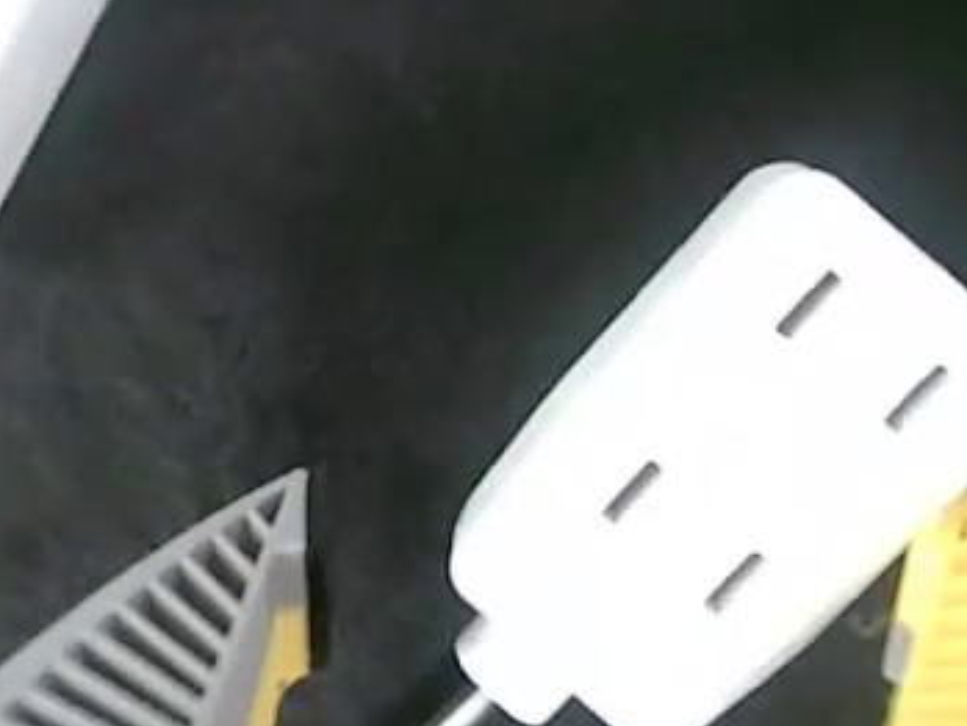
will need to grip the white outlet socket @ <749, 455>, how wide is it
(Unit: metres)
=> About 0.032 metres.
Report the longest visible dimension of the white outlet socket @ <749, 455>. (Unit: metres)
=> About 0.056 metres.
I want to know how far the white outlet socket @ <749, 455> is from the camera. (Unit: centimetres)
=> About 11.1 centimetres.
